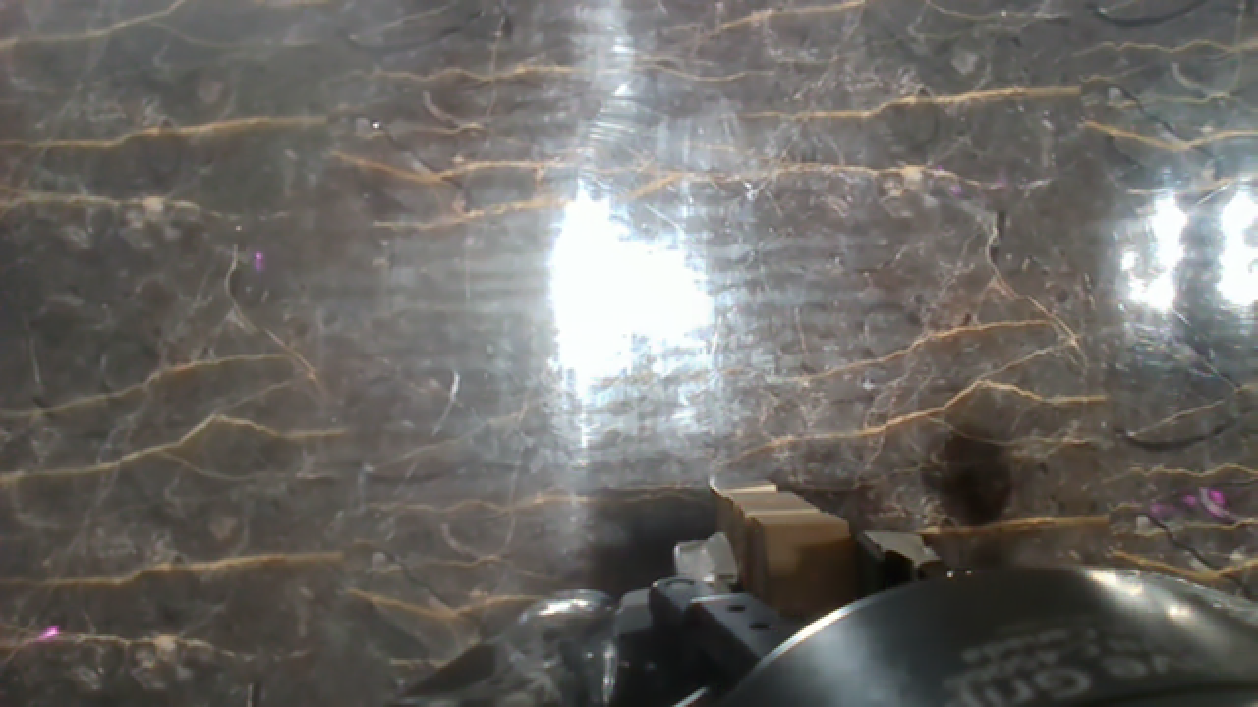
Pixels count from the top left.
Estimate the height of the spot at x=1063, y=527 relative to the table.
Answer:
It's 0 centimetres up.
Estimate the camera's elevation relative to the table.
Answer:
It's 30 centimetres up.
